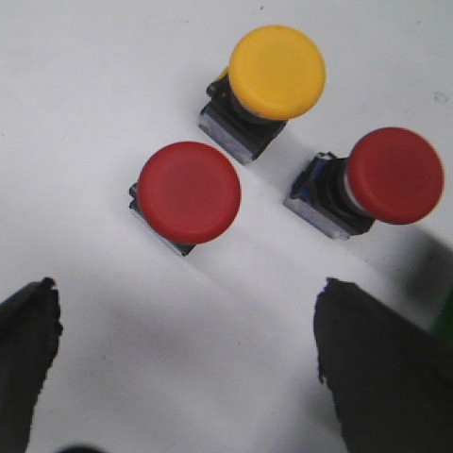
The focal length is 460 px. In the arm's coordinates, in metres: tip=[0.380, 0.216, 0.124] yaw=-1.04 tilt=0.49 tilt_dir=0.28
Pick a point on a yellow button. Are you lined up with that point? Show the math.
Yellow button: pixel (277, 66)
Going straight down, the gripper lands at: (149, 298)
Error right in the image ~ 0.040 m
Error up in the image ~ 0.095 m
Image right, in the arm's axes = (cos(yaw), sin(yaw)) = (cos(-1.04), sin(-1.04)) = (0.506, -0.862)
Image up, in the arm's axes = (-sin(yaw), cos(yaw)) = (0.862, 0.506)
Move = error right * image right + error up * image up = 0.040 * (0.506, -0.862) + 0.095 * (0.862, 0.506) = (0.102, 0.014) m
Goal = tip + move = (0.380, 0.216) + (0.102, 0.014) = (0.482, 0.230) m
Distance to move = sqrt(0.102**2 + 0.014**2) = 0.103 m
Lined up (within 0.02 m)? 0.103 >= 0.02, so no
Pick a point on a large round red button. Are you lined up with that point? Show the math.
Large round red button: pixel (187, 188)
Going straight down, the gripper lands at: (149, 298)
Error right in the image ~ 0.005 m
Error up in the image ~ 0.046 m
Image right, in the arm's axes = (cos(yaw), sin(yaw)) = (cos(-1.04), sin(-1.04)) = (0.506, -0.862)
Image up, in the arm's axes = (-sin(yaw), cos(yaw)) = (0.862, 0.506)
Move = error right * image right + error up * image up = 0.005 * (0.506, -0.862) + 0.046 * (0.862, 0.506) = (0.042, 0.019) m
Goal = tip + move = (0.380, 0.216) + (0.042, 0.019) = (0.422, 0.235) m
Distance to move = sqrt(0.042**2 + 0.019**2) = 0.046 m
Lined up (within 0.02 m)? 0.046 >= 0.02, so no
